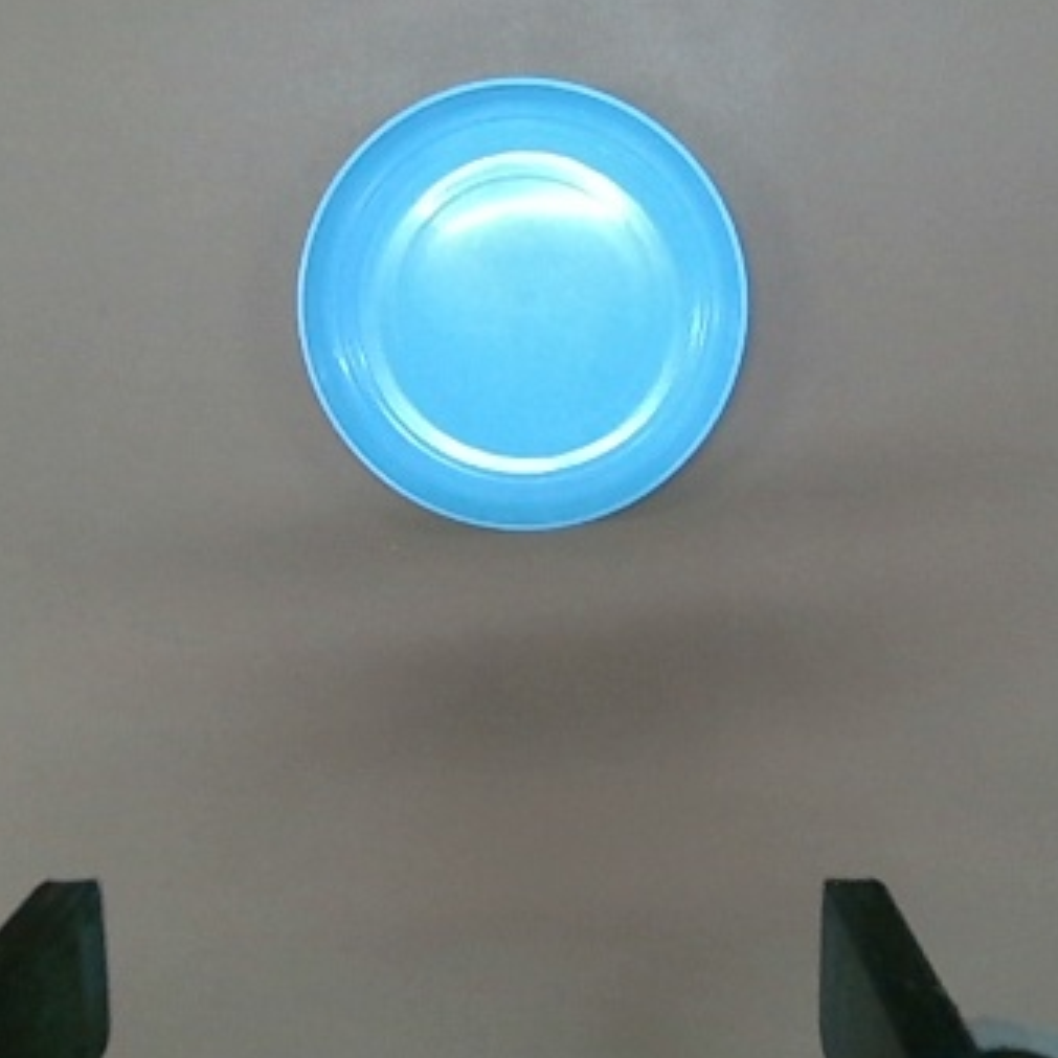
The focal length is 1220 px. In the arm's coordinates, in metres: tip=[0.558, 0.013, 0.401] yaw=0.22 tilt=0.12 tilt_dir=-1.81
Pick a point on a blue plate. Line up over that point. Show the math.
Blue plate: at (522, 293)
Spot straight below the gripper: (566, 414)
Gap right in the image ≈ -0.018 m
Gap up in the image ≈ 0.055 m
Image right, in the arm's axes = (cos(yaw), sin(yaw)) = (cos(0.22), sin(0.22)) = (0.976, 0.218)
Image up, in the arm's axes = (-sin(yaw), cos(yaw)) = (-0.218, 0.976)
Move = gap right × image right + gap up × image up = -0.018 × (0.976, 0.218) + 0.055 × (-0.218, 0.976) = (-0.030, 0.050) m
Goal = tip + move = (0.558, 0.013) + (-0.030, 0.050) = (0.528, 0.063) m
Distance to move = √((-0.030)² + 0.050²) = 0.058 m
Lined up before the move (within 0.02 m)? 0.058 ≥ 0.02, so no
